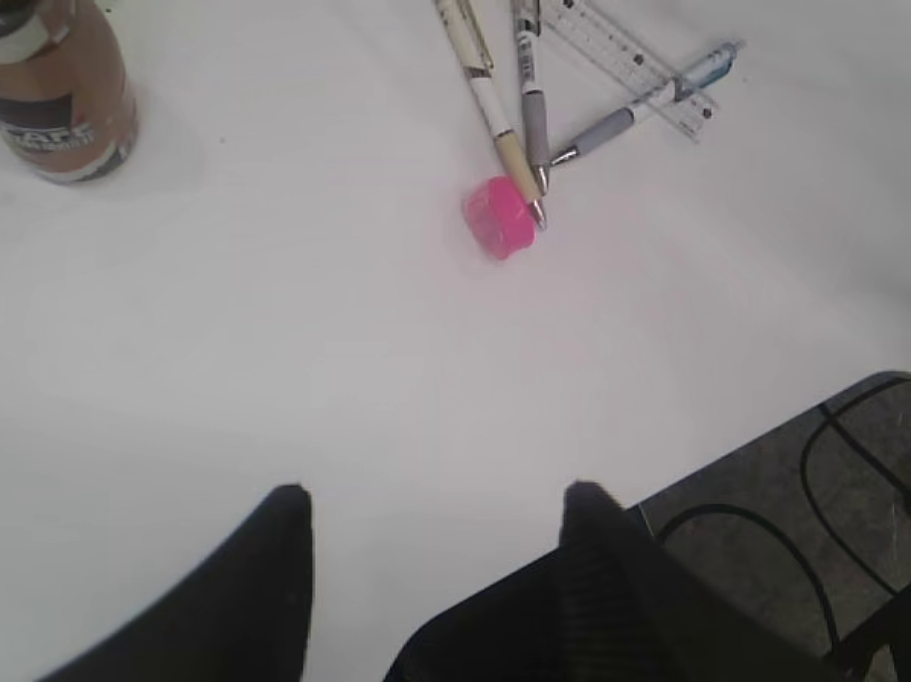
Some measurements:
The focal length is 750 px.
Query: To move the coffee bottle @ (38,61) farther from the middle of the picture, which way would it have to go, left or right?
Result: left
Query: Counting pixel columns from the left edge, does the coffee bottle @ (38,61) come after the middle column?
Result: no
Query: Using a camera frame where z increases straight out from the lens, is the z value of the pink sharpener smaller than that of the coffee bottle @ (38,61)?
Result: no
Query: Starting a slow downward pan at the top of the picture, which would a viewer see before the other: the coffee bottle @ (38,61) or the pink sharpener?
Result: the coffee bottle
